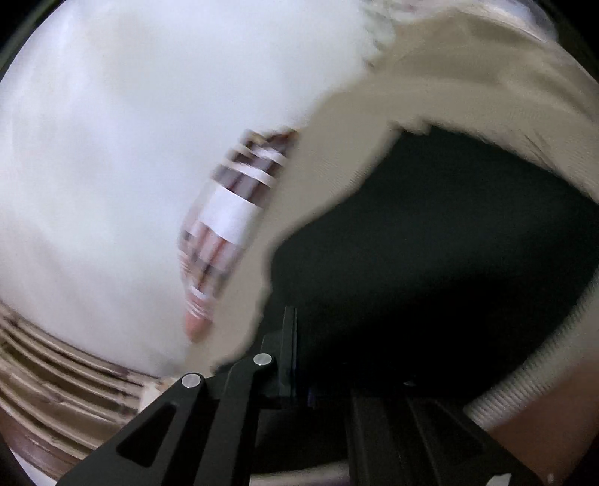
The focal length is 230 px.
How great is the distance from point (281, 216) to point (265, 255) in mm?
76

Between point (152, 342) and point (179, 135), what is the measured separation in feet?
3.227

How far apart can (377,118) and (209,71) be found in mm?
500

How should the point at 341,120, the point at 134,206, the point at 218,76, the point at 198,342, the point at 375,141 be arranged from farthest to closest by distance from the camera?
the point at 198,342 > the point at 134,206 > the point at 218,76 > the point at 341,120 > the point at 375,141

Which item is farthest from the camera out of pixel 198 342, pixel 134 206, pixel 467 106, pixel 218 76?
pixel 198 342

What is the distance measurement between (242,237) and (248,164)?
177 mm

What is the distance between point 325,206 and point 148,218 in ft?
2.067

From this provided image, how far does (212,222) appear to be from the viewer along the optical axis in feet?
1.760

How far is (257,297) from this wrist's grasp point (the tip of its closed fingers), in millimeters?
264

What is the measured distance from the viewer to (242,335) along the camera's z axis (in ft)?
1.259

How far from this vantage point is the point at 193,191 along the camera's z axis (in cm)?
63.2

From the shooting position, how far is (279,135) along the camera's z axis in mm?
504

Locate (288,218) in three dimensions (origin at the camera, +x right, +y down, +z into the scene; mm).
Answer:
(-13, -56, 384)

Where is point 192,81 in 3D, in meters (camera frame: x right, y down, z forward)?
(-0.280, -0.463, 0.447)

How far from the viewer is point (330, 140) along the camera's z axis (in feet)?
1.134

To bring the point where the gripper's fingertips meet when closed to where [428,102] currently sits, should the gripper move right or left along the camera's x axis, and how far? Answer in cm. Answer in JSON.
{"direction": "right", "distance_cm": 13.8}

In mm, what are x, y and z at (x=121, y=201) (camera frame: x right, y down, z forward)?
(-567, -163, 575)

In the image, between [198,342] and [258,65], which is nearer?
[258,65]

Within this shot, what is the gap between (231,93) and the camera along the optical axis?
0.496 metres

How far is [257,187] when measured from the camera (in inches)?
19.52

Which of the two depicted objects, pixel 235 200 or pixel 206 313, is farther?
pixel 206 313

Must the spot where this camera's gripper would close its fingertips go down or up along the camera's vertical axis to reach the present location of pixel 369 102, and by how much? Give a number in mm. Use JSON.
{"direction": "up", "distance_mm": 260}

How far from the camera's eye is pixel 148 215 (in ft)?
2.063

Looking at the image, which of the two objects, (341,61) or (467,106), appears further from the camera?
(341,61)

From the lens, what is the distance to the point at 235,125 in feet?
1.811

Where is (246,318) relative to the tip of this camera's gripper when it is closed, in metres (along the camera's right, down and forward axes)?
(-0.090, 0.084, 0.265)

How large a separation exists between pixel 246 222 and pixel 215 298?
22.9cm
